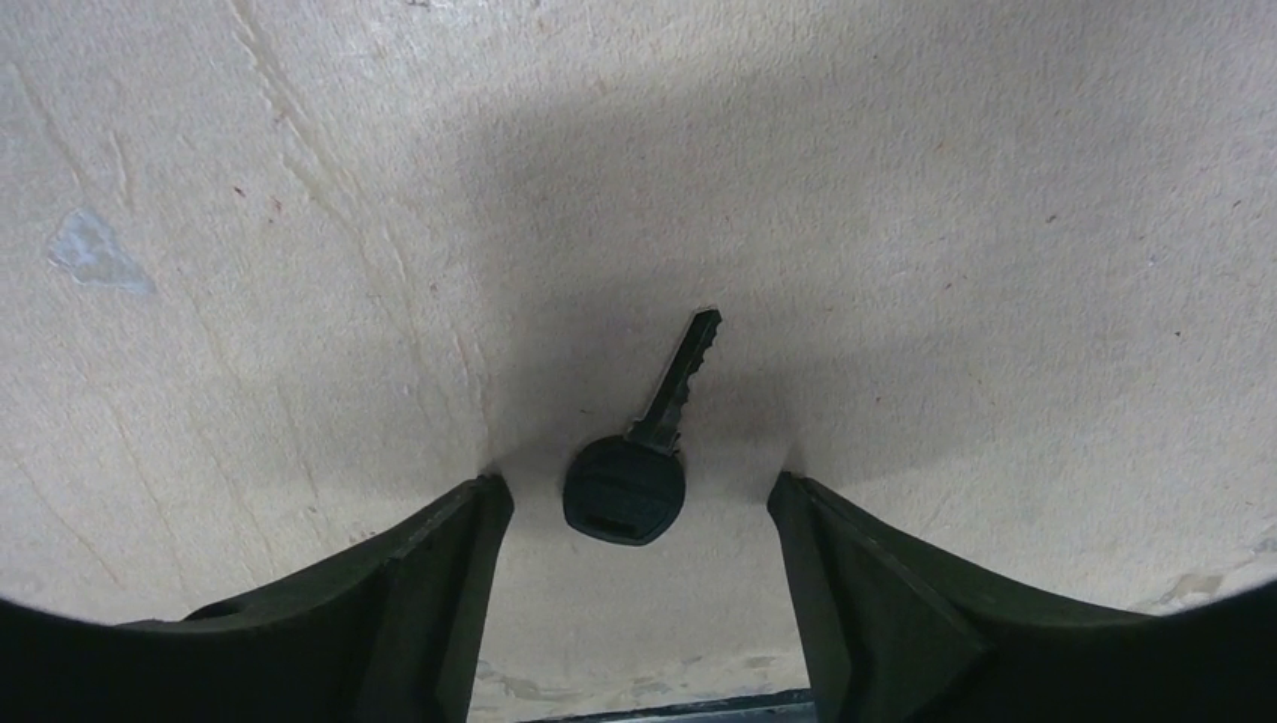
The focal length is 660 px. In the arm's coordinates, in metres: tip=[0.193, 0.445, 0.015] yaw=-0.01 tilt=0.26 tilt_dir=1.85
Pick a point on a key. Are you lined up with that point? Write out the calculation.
Key: at (622, 482)
Spot straight below the gripper: (641, 486)
Gap right in the image: about -0.004 m
Gap up in the image: about 0.003 m
Image right, in the arm's axes = (cos(yaw), sin(yaw)) = (cos(-0.01), sin(-0.01)) = (1.000, -0.010)
Image up, in the arm's axes = (-sin(yaw), cos(yaw)) = (0.010, 1.000)
Move = gap right * image right + gap up * image up = -0.004 * (1.000, -0.010) + 0.003 * (0.010, 1.000) = (-0.004, 0.003) m
Goal = tip + move = (0.193, 0.445) + (-0.004, 0.003) = (0.189, 0.448) m
Distance to move = sqrt((-0.004)^2 + 0.003^2) = 0.005 m
Lined up (within 0.02 m)? 0.005 < 0.02, so yes
